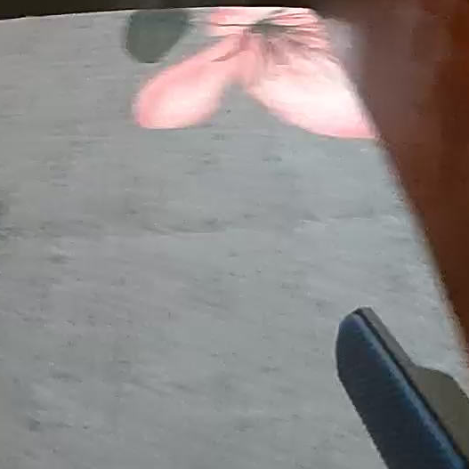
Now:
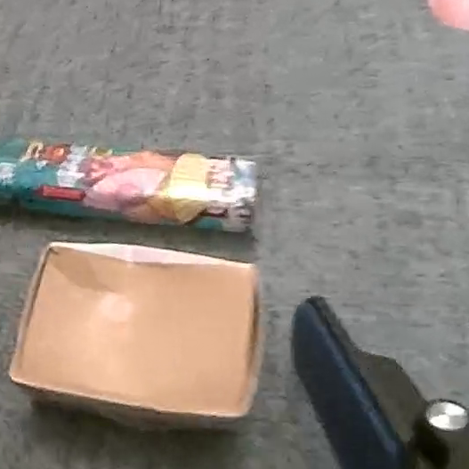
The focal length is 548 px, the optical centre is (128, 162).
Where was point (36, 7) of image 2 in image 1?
out of view
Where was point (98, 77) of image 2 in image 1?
out of view
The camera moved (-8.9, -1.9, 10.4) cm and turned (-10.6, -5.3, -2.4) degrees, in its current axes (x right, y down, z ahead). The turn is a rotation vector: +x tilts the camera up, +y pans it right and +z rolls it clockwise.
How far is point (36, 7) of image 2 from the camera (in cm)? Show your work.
Same point in image 1: out of view, so can't triangulate
Estimated depth ~ 21.8 cm
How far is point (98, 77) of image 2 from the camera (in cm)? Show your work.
Same point in image 1: out of view, so can't triangulate
Estimated depth ~ 18.7 cm
